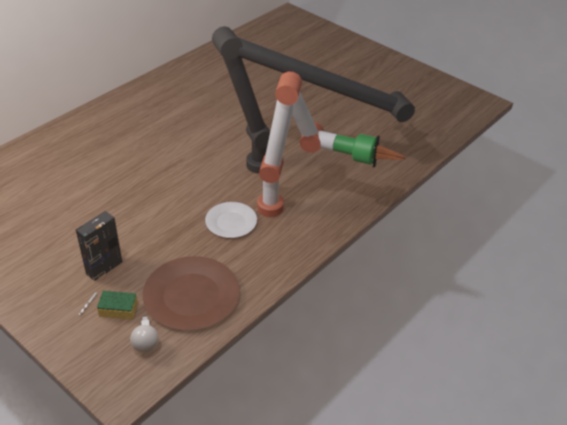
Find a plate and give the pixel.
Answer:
(230, 220)

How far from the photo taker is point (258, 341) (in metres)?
2.542

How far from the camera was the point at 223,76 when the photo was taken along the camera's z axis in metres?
2.627

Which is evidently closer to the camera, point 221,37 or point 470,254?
point 221,37

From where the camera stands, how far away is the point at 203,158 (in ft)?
7.466

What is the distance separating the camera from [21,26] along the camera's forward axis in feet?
7.028

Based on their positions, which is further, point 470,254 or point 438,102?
point 470,254

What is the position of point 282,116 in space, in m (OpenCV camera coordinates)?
(-0.003, -0.248, 1.855)

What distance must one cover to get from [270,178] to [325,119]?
1.784 ft

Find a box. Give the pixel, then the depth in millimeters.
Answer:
(99,245), 1832 millimeters

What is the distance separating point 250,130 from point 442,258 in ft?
3.656

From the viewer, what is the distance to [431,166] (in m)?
2.282

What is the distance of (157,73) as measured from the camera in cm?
263.1

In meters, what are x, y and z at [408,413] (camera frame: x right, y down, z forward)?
(0.410, 0.660, 2.349)

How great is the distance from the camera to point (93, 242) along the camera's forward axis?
1.807 meters

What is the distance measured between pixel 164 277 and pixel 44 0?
94.4cm

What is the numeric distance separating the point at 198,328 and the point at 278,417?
701 millimetres

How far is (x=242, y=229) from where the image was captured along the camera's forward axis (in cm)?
203.6

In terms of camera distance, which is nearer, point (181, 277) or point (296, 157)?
point (181, 277)
